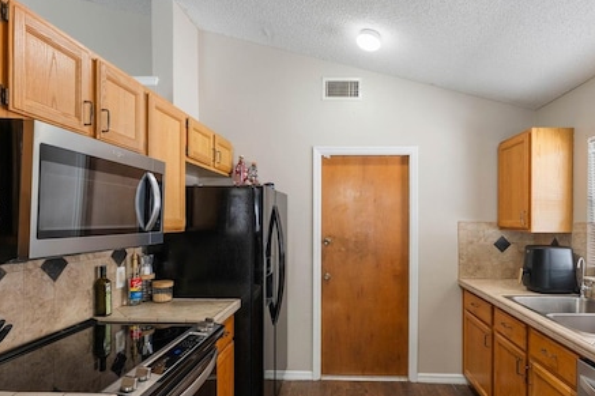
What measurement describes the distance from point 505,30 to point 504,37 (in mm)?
81

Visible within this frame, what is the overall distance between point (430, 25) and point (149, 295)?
2427mm

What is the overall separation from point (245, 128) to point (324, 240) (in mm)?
1178

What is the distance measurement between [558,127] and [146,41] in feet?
10.7

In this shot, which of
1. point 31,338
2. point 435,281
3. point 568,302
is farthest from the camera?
point 435,281

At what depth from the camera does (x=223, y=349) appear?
7.53 ft

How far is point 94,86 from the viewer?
1762 mm

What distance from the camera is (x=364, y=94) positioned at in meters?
3.48

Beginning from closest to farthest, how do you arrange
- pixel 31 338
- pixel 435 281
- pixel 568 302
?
pixel 31 338 → pixel 568 302 → pixel 435 281

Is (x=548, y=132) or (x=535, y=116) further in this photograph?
(x=535, y=116)

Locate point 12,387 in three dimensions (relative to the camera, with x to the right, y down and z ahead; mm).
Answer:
(-893, 601, 1299)

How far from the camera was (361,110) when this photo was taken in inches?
137

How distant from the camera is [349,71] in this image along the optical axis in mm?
3506

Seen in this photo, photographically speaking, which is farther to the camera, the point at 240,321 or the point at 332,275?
the point at 332,275

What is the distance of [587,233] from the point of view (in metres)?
2.68

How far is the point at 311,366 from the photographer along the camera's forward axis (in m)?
3.41

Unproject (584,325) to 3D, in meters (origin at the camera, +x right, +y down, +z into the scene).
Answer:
(1.64, 0.73, 2.16)

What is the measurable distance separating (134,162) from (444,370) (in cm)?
296

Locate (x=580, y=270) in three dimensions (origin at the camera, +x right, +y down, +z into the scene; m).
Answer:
(1.92, 0.49, 2.59)

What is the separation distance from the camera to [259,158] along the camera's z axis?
3.51 metres

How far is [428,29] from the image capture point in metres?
2.58

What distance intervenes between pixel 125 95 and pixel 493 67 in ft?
7.80
